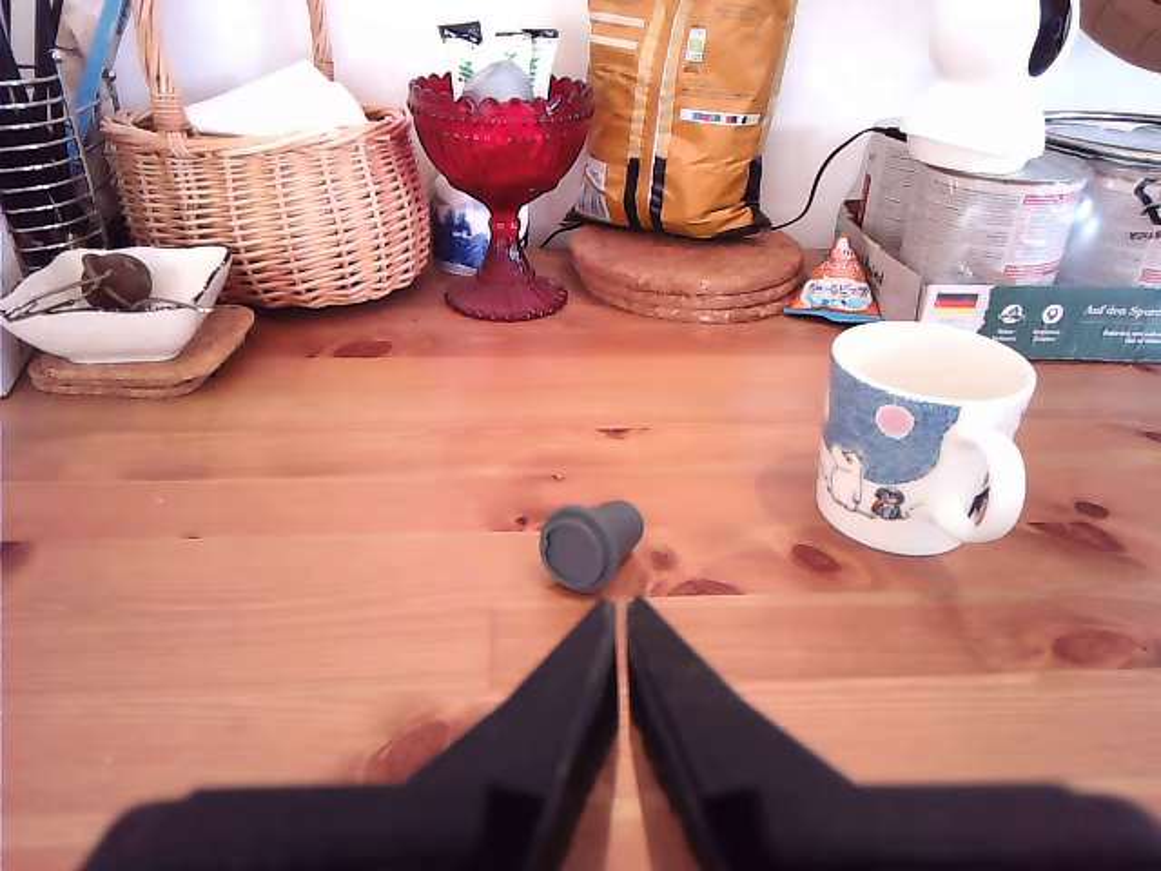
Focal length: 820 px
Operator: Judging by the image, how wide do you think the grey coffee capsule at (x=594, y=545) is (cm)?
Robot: About 4.2 cm.
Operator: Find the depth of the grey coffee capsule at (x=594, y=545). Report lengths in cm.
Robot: The depth is 33.5 cm.
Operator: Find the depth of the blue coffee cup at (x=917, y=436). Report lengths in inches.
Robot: The camera is 13.8 in from the blue coffee cup at (x=917, y=436).
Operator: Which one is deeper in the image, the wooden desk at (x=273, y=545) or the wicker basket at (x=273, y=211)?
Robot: the wicker basket
